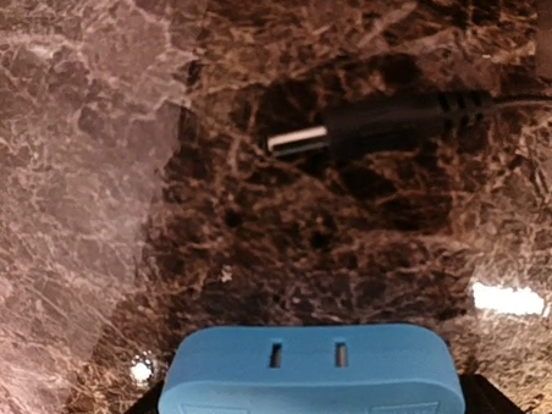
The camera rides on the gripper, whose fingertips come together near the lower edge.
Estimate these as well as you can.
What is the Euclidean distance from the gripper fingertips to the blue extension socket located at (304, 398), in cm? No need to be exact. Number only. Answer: 3
